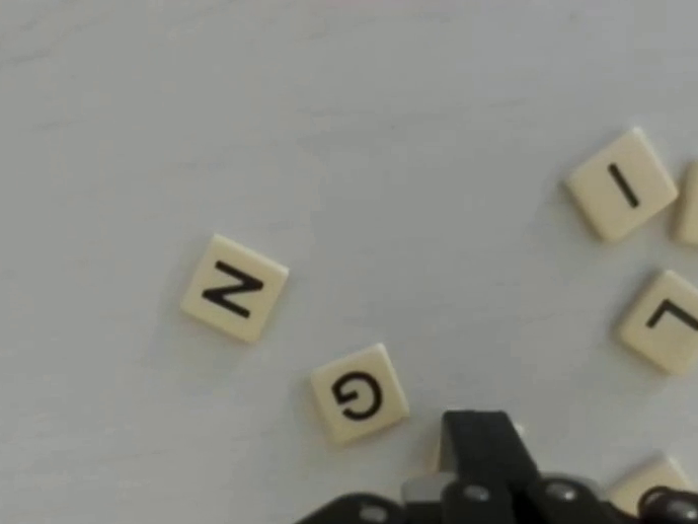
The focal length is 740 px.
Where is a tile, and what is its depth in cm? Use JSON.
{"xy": [619, 183], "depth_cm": 16.0}
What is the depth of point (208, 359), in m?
0.171
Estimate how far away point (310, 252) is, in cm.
16.5
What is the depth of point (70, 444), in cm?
17.5
